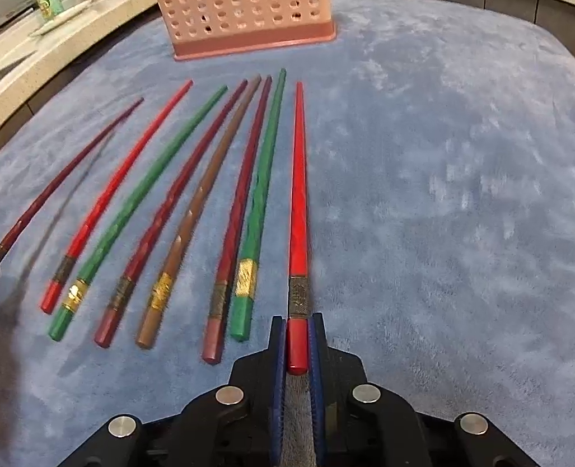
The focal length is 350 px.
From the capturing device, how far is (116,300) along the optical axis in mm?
165

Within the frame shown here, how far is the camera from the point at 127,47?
44.3cm

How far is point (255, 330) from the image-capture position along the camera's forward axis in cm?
15.2

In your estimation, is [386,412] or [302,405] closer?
[386,412]

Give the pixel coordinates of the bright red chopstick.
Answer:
(298, 202)

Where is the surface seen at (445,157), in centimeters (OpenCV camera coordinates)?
(9.9, -4.8, 19.9)

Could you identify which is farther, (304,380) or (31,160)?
(31,160)

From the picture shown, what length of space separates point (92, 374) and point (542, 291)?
9.09 inches

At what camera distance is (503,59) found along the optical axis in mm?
276

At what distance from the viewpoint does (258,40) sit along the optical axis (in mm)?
328

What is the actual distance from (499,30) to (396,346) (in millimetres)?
431

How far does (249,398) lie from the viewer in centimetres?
7.5

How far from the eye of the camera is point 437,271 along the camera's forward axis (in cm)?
15.4

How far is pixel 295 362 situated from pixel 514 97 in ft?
0.895

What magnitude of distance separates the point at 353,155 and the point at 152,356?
6.39 inches

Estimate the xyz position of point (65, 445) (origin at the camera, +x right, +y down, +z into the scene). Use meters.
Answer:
(-0.113, 0.105, 0.124)

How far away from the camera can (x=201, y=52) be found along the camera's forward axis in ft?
1.131
